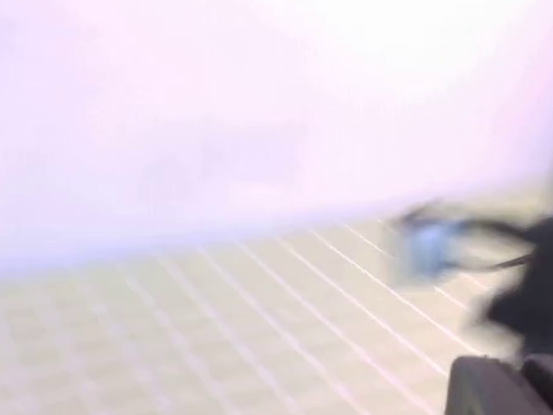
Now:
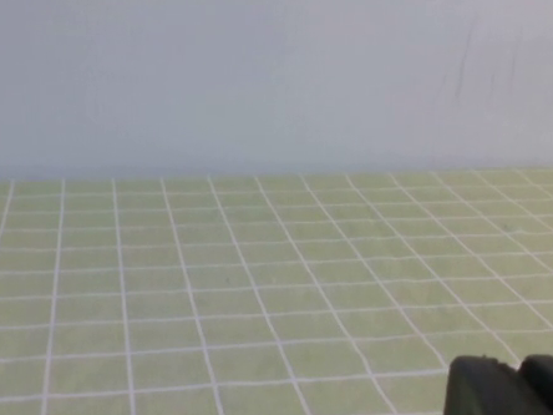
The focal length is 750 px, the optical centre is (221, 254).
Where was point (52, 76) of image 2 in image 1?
out of view
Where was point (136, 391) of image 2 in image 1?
out of view
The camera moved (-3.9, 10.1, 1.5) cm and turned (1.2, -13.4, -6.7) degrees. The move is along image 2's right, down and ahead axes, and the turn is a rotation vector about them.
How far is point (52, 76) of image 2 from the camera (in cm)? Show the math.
Same point in image 1: out of view, so can't triangulate
Estimated depth ≈ 68.6 cm
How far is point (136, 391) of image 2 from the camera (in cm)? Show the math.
Same point in image 1: out of view, so can't triangulate
Estimated depth ≈ 43.1 cm
